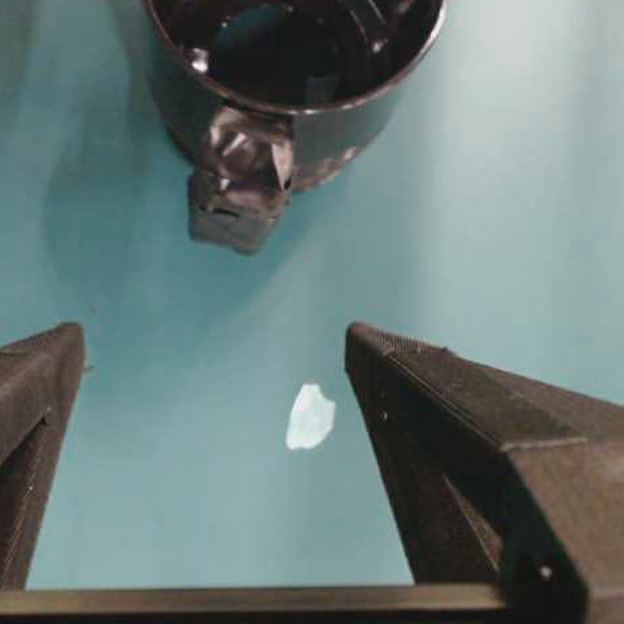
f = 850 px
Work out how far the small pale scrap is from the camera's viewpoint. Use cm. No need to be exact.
Around 24 cm.
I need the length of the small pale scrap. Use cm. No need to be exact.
Around 2 cm.
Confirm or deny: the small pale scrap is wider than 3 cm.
No.
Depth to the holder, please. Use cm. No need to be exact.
Around 20 cm.
